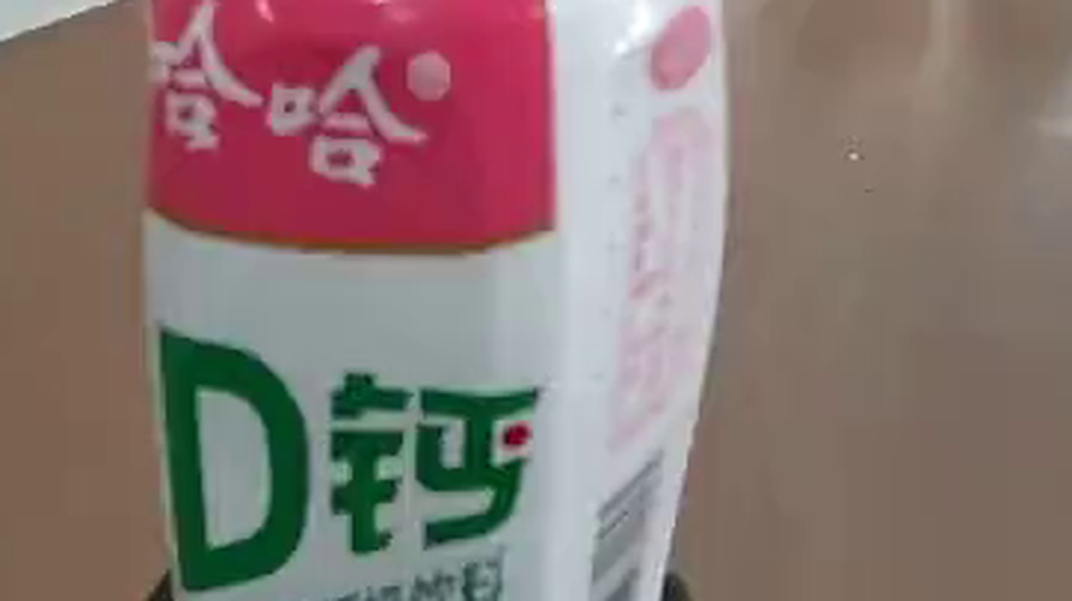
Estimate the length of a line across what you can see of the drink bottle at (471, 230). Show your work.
Physical span ~ 4.9 cm
Edges: (146, 230), (724, 230)
Span in pixels = 724 - 146 = 578 px
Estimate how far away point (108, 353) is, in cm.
30.9
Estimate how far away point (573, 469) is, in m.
0.093
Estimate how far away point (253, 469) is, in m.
0.091
